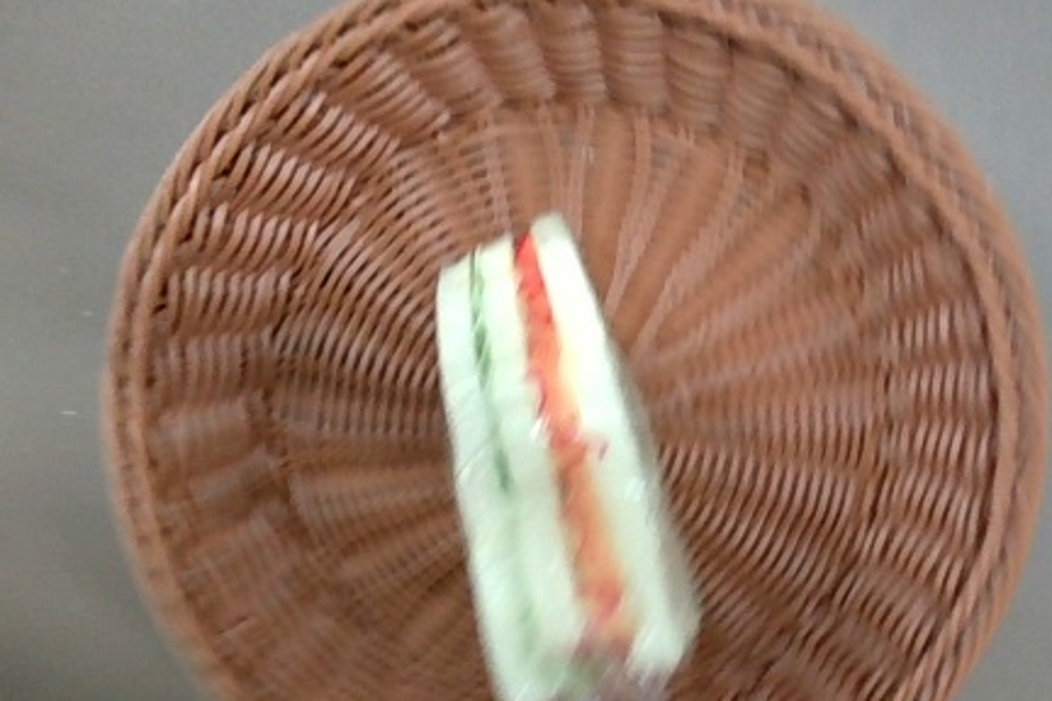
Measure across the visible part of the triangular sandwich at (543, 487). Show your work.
Physical size ≈ 5.5 cm
Edge pixels: (458, 509), (656, 460)
Size in the image = √((656 - 458)² + (509 - 460)²) = 204 px
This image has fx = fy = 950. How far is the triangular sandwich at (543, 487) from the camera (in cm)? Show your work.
Distance from the camera = focal length × physical size / size in the image = 950 × 5.5 / 204 = 25.6 cm
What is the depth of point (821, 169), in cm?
29.9
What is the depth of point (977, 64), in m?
0.319
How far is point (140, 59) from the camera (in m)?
0.327
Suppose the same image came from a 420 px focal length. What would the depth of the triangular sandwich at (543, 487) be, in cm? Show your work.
Distance from the camera = focal length × physical size / size in the image = 420 × 5.5 / 204 = 11.3 cm
